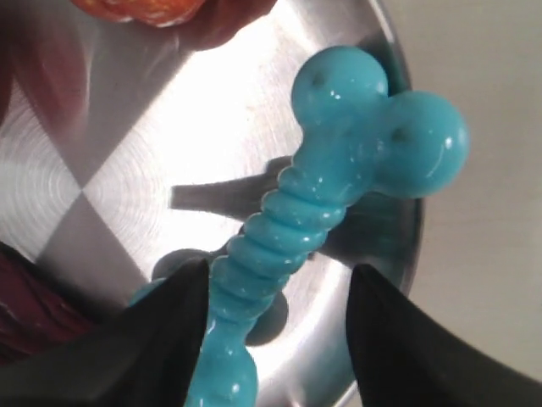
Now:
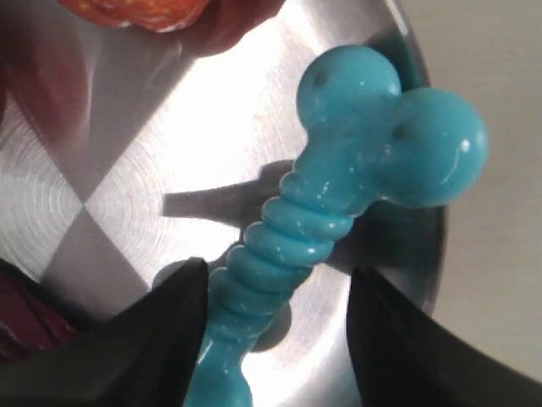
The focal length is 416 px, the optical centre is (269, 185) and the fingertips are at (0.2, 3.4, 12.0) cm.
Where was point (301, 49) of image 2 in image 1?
[292, 44]
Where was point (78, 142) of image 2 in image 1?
[77, 130]
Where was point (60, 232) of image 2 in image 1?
[58, 216]
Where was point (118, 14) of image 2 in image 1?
[121, 10]
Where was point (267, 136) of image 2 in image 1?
[258, 125]
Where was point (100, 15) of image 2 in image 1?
[104, 10]
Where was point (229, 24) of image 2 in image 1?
[225, 20]
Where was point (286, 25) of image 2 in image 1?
[278, 22]
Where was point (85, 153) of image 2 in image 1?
[84, 140]
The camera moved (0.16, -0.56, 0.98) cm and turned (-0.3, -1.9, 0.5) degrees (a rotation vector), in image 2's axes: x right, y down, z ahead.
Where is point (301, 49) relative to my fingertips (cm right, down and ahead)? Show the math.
Match in image 1: (292, 44)
Lens distortion: small
Corrected for the turn = (292, 44) rotated by (0.3, 1.9, -0.5) degrees = (305, 41)
Shift in y = 41 − 49 = -8 px, too small to triangulate
Depth by eye ≈ 14.1 cm
Right of the camera = (x − centre x) × depth / focal length = (301 − 269) × 14.1 / 416 = 1.1 cm
Down from the camera = (y − centre y) × depth / focal length = (49 − 185) × 14.1 / 416 = -4.6 cm
Offset = (right, down, depth) − fingertips = (1.1, -4.6, 14.1) − (0.2, 3.4, 12.0) = (0.9, -8.0, 2.1) cm
Between the fingers? no
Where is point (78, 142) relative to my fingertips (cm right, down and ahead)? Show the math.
Match in image 1: (77, 130)
Lens distortion: small
Corrected for the turn = (77, 130) rotated by (0.3, 1.9, -0.5) degrees = (93, 130)
Shift in x = 93 − 78 = 15 px
Pixels from centre = 93 − 269 = -176 px
Depth = (focal length × move right − pixels from centre × move ahead) / shift = (416 × 0.16 − (-176) × 0.98) / 15 = (66.56 − (-172.48)) / 15 = 239.04 / 15 = 15.9 cm
Right of the camera = (x − centre x) × depth / focal length = (78 − 269) × 15.9 / 416 = -7.3 cm
Down from the camera = (y − centre y) × depth / focal length = (142 − 185) × 15.9 / 416 = -1.6 cm
Offset = (right, down, depth) − fingertips = (-7.3, -1.6, 15.9) − (0.2, 3.4, 12.0) = (-7.5, -5.0, 3.9) cm
Between the fingers? no
